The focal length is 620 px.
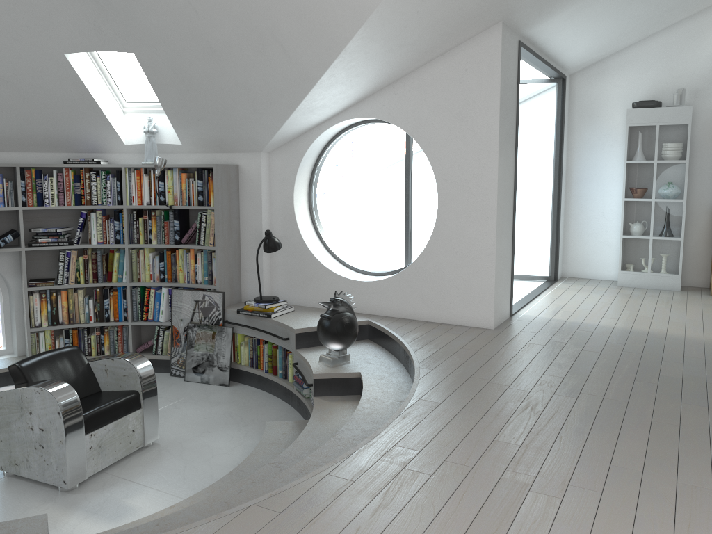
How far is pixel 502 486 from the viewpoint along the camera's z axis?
2.53 metres

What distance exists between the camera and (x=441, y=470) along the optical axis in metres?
2.66

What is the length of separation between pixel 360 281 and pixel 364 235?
20373 mm

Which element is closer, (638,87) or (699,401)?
(699,401)

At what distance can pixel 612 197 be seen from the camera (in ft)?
24.1

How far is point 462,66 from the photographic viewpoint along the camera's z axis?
498 centimetres

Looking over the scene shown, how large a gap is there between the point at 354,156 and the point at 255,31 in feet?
108

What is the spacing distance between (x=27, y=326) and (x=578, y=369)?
4.87m

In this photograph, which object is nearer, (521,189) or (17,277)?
(17,277)

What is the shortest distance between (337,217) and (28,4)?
2182 cm

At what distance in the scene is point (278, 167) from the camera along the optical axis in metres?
5.94

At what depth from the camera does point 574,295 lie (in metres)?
6.54

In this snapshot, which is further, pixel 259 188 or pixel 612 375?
pixel 259 188

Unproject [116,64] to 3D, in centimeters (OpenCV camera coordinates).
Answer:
(-716, -551, 1842)

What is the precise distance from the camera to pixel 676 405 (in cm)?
341

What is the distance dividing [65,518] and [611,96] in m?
6.82

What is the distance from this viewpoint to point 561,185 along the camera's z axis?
7.28m

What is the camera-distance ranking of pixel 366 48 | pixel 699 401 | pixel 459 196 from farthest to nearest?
pixel 459 196, pixel 366 48, pixel 699 401

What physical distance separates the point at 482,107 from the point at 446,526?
11.5ft

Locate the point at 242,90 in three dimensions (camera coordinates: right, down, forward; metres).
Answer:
(-0.92, -1.28, 4.99)

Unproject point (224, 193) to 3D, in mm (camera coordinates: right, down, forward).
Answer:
(-1247, -519, 5834)

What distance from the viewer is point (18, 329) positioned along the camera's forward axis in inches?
239

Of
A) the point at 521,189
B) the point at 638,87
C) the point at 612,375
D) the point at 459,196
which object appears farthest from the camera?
the point at 521,189
